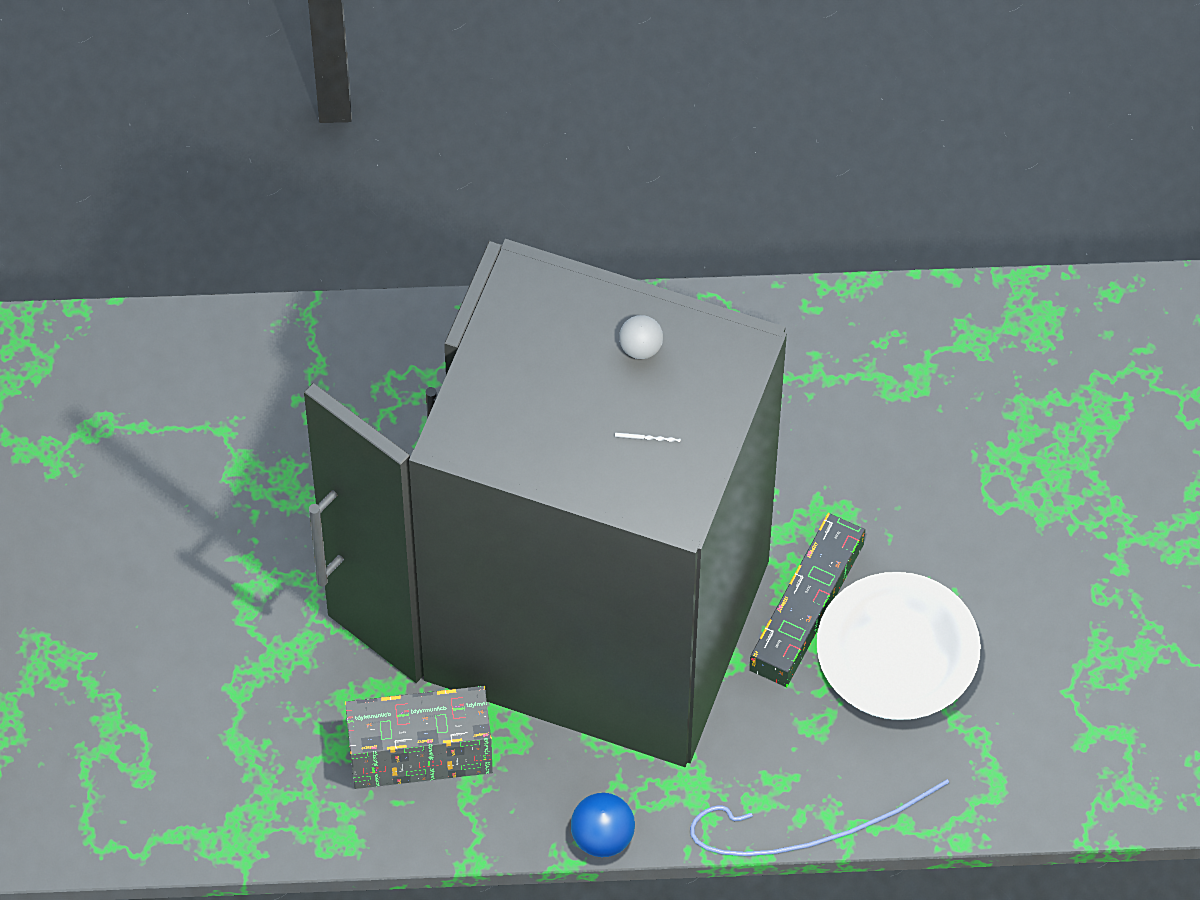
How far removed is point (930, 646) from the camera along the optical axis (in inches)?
194.23

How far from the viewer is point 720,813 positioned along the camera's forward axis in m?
4.846

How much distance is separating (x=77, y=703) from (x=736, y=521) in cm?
76.8

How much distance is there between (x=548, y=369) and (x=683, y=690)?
393 millimetres

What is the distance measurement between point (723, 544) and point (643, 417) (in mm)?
168

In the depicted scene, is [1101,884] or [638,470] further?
[1101,884]

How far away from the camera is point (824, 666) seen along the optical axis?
488.0cm

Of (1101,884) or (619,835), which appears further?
(1101,884)

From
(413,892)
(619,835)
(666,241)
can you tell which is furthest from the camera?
(666,241)

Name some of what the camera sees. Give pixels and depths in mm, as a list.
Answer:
- box (419, 737): 4789 mm

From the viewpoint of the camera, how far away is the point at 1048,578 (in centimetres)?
497.7

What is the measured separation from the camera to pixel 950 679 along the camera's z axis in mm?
4905

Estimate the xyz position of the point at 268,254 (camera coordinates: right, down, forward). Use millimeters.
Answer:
(-447, -263, 6254)

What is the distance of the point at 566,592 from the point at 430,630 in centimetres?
24.3

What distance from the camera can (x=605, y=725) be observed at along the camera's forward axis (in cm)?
485.0

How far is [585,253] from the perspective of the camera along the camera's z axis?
6256 millimetres

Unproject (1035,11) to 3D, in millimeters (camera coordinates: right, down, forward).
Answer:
(605, -609, 6444)

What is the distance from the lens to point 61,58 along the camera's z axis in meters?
6.402
